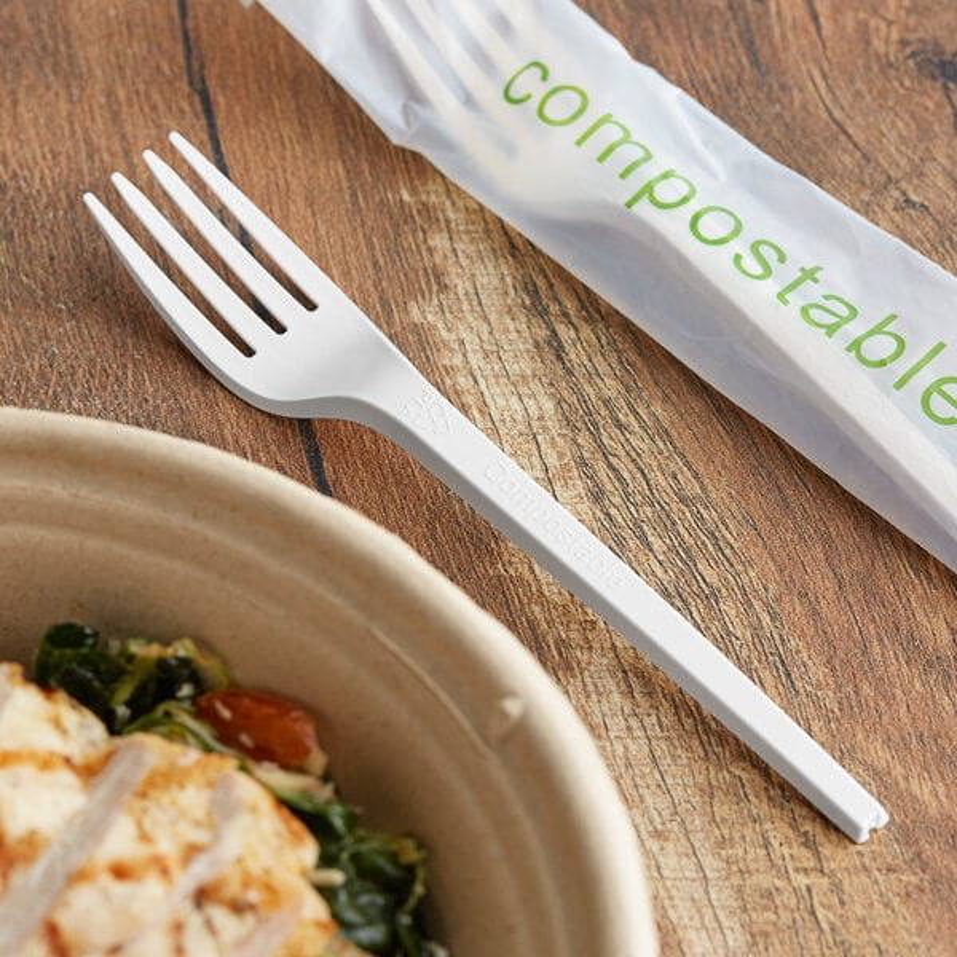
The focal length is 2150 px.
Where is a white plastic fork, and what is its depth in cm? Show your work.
Position in the image: (442, 441)
Opposite edges: (117, 179), (882, 823)
Span in the image = sqrt((882 - 117)^2 + (823 - 179)^2) = 1000 px
True span ≈ 15.2 cm
Depth = focal length * true span / span in the image = 2150 * 15.2 / 1000 = 32.7 cm
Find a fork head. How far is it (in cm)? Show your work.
Position in the image: (265, 330)
Opposite edges: (115, 174), (361, 397)
Span in the image = sqrt((361 - 115)^2 + (397 - 174)^2) = 332 px
True span ≈ 5.2 cm
Depth = focal length * true span / span in the image = 2150 * 5.2 / 332 = 33.7 cm
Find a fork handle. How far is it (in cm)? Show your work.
Position in the image: (613, 592)
Opposite edges: (388, 391), (876, 827)
Span in the image = sqrt((876 - 388)^2 + (827 - 391)^2) = 654 px
True span ≈ 9.4 cm
Depth = focal length * true span / span in the image = 2150 * 9.4 / 654 = 30.9 cm
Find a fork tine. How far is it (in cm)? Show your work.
Position in the image: (195, 267)
Opposite edges: (112, 176), (265, 345)
Span in the image = sqrt((265 - 112)^2 + (345 - 176)^2) = 228 px
True span ≈ 3.6 cm
Depth = focal length * true span / span in the image = 2150 * 3.6 / 228 = 33.9 cm
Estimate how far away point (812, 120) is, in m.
0.41
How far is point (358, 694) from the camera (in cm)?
27.4
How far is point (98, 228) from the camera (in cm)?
35.9
